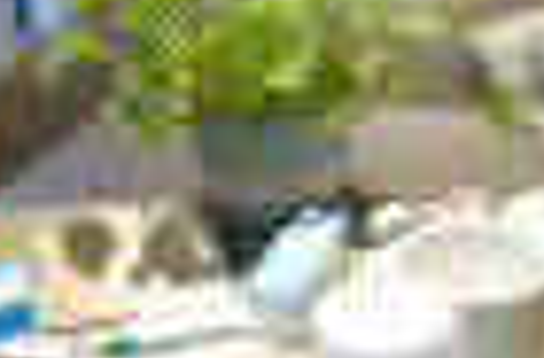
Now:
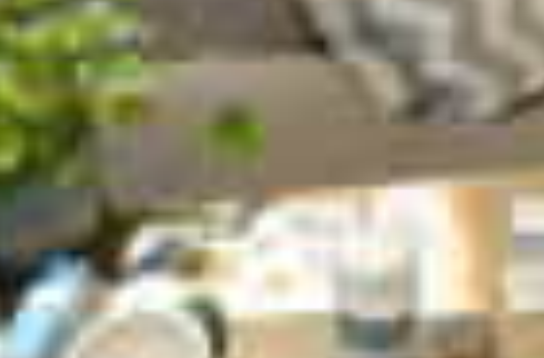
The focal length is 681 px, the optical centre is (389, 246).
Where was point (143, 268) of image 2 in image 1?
[392, 238]
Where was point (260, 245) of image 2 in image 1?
[517, 225]
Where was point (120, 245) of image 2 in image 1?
[364, 215]
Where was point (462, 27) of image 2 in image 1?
out of view
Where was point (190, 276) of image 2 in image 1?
hidden
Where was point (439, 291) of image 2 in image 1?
out of view
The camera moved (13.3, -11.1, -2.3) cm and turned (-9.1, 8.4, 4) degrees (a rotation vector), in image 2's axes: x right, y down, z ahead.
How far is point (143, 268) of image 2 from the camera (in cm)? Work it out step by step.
Match in image 1: (392, 238)
Lens distortion: too large to triangulate
Depth by eye ≈ 56.8 cm
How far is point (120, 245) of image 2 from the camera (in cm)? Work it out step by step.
Match in image 1: (364, 215)
Lens distortion: too large to triangulate
Depth by eye ≈ 59.5 cm
